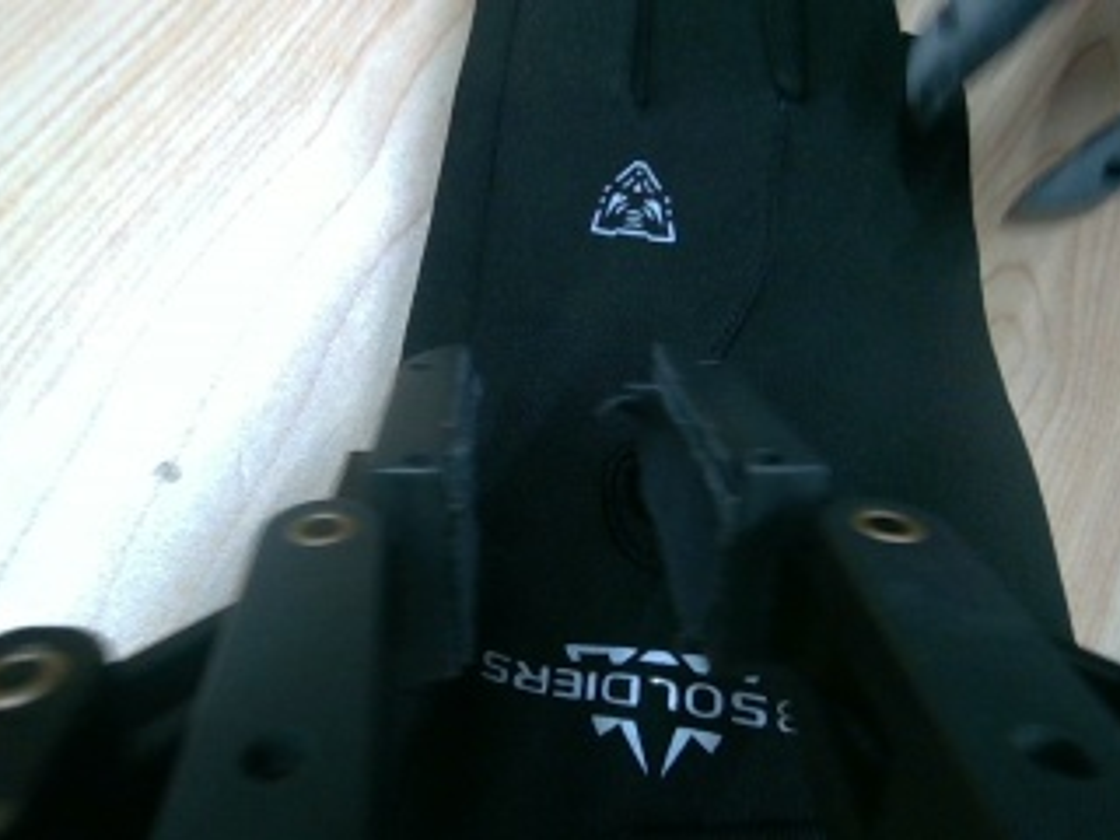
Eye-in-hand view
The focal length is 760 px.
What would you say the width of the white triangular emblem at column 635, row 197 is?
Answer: 14 mm
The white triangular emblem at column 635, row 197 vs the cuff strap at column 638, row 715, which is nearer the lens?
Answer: The cuff strap
